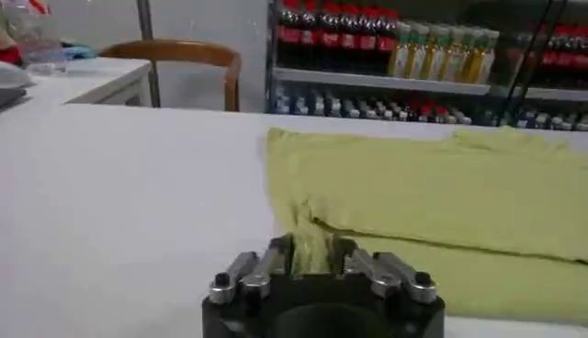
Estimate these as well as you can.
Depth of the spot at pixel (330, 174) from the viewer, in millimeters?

About 331 mm from the camera.

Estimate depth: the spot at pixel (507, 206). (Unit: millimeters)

304 mm, roughly.

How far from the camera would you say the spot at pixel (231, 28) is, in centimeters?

It's roughly 158.3 cm from the lens.

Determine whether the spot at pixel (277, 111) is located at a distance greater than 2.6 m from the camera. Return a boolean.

false

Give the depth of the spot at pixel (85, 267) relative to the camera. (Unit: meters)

It's 0.196 m away.

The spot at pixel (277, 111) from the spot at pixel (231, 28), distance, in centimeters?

I get 65.6 cm.

